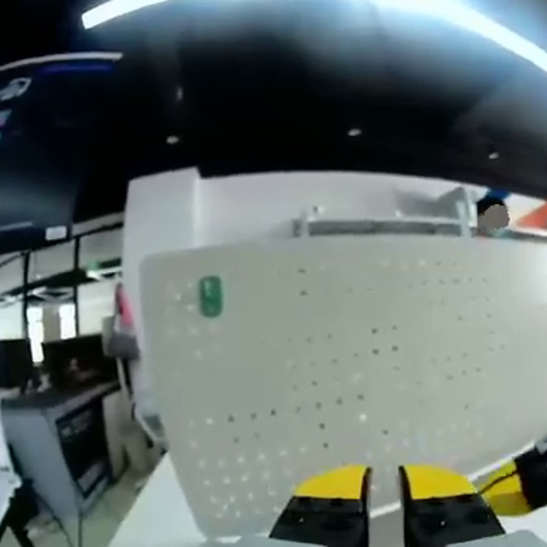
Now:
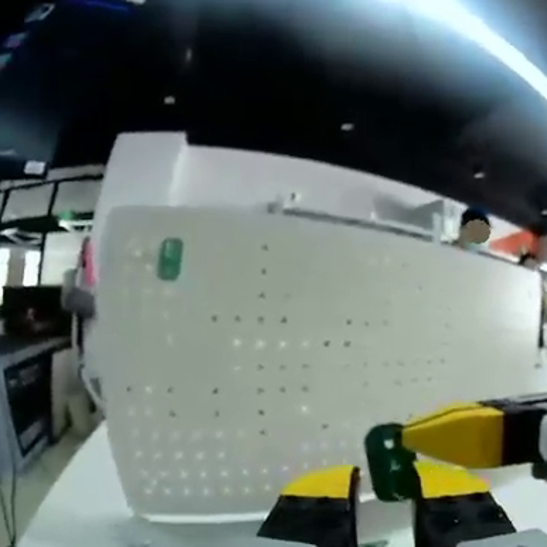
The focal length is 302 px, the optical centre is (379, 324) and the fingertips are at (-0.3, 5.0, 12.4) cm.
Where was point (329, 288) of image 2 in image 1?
[369, 298]
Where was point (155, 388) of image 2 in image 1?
[215, 419]
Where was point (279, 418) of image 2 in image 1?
[340, 429]
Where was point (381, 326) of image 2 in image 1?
[425, 326]
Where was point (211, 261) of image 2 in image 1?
[251, 292]
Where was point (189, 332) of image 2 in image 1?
[239, 361]
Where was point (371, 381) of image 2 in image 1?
[423, 381]
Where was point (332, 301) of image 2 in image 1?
[373, 309]
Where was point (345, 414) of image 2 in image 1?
[403, 416]
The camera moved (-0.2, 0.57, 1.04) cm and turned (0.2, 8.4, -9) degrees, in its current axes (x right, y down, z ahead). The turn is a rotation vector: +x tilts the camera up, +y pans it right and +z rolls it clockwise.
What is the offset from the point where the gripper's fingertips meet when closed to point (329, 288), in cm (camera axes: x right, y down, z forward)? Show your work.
Match in image 1: (369, 298)
Lens distortion: small
With the camera's turn undone = (369, 298) rotated by (-0.2, -8.4, 9) degrees = (329, 294)
Parallax in y = 294 - 288 = 6 px, too small to triangulate
Depth by eye ≈ 34.1 cm
Right of the camera ≈ -5.8 cm
Down from the camera ≈ -4.1 cm
From the fingertips = (right, down, depth) - fingertips = (-5.8, -4.1, 34.1) - (-0.3, 5.0, 12.4) = (-5.5, -9.1, 21.7) cm
Between the fingers? no
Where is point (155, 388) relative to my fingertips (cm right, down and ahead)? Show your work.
Match in image 1: (215, 419)
Lens distortion: too large to triangulate
Depth by eye ≈ 24.8 cm
Right of the camera ≈ -23.7 cm
Down from the camera ≈ 6.8 cm
From the fingertips = (right, down, depth) - fingertips = (-23.7, 6.8, 24.8) - (-0.3, 5.0, 12.4) = (-23.4, 1.8, 12.4) cm
Between the fingers? no
